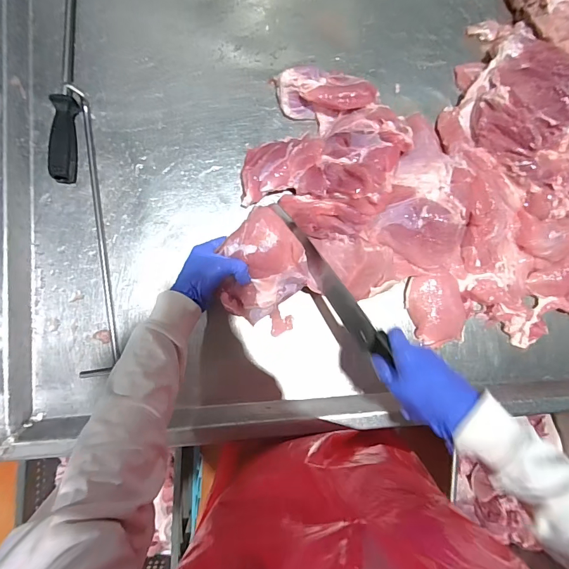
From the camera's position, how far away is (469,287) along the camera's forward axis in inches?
24.42

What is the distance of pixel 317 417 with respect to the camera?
0.578 m

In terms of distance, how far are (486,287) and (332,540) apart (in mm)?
489

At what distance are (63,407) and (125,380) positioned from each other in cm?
21.8

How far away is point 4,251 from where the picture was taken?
53.0 cm

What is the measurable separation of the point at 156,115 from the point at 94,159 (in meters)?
0.120

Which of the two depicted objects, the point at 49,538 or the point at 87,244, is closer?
the point at 49,538

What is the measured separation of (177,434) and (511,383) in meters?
0.554

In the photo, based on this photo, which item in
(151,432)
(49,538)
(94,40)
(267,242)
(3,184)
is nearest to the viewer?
(49,538)

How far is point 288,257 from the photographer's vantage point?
1.601ft

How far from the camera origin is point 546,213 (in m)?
0.596

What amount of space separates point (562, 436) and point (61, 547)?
149.1 cm

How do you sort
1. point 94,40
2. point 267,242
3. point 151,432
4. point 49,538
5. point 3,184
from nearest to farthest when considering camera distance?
point 49,538 < point 151,432 < point 267,242 < point 3,184 < point 94,40

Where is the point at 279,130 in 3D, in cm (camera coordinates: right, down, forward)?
(-0.9, -25.4, 61.7)

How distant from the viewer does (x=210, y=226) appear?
59.6 centimetres

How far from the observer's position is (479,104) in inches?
24.21

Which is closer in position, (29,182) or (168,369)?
(168,369)

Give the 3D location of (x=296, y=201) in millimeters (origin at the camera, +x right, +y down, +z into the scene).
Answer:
(18, -130, 580)

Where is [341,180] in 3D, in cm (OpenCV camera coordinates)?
(8.2, -15.0, 53.7)

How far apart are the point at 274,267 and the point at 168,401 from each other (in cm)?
20.8

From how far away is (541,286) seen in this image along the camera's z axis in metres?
0.629

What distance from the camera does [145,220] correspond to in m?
0.581

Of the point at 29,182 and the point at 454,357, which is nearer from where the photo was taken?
the point at 29,182
